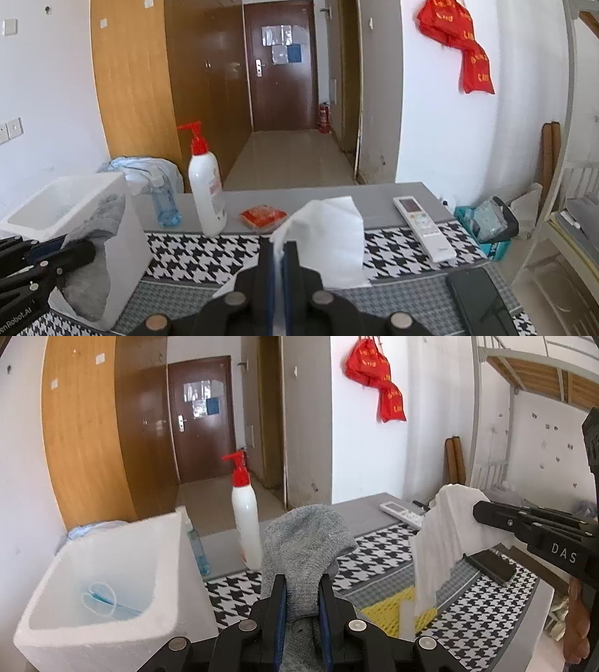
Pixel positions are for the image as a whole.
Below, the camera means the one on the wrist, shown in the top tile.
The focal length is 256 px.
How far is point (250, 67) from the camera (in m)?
3.508
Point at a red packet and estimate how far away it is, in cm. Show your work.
Location: (264, 217)
Endpoints: (245, 224), (285, 213)
Span in the image = √((285 - 245)² + (224 - 213)²) = 41 px
Physical span ≈ 7.5 cm
Distance from the camera = focal length · physical span / span in the image = 256 · 7.5 / 41 = 46.8 cm
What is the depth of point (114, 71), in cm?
125.1
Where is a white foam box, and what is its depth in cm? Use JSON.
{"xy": [68, 199], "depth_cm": 33.2}
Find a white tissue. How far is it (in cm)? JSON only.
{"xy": [331, 232], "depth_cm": 12.5}
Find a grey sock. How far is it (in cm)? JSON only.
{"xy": [98, 273], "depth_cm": 15.0}
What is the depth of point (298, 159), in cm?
281.8
